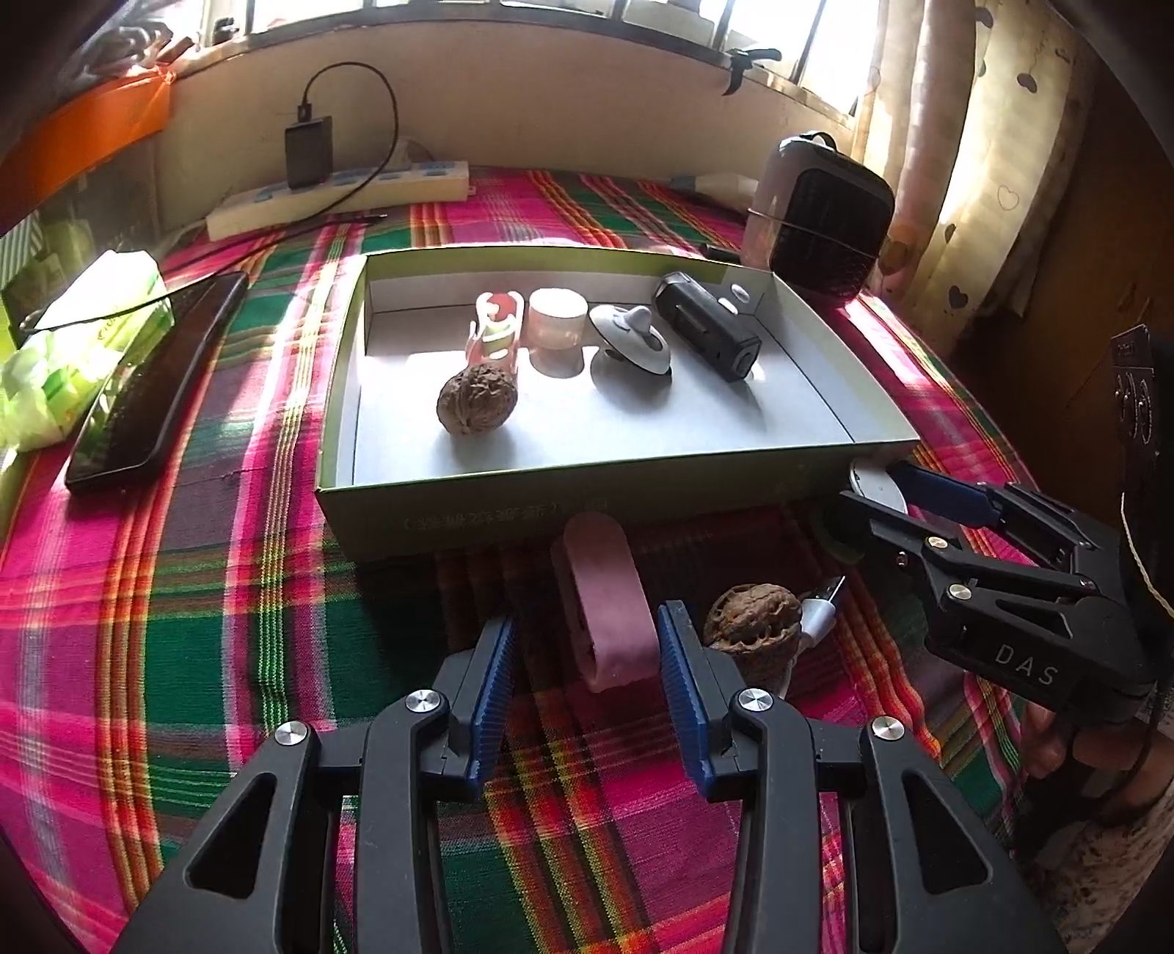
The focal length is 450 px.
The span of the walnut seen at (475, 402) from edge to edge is 29 mm.
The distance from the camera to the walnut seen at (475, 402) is 148 mm.
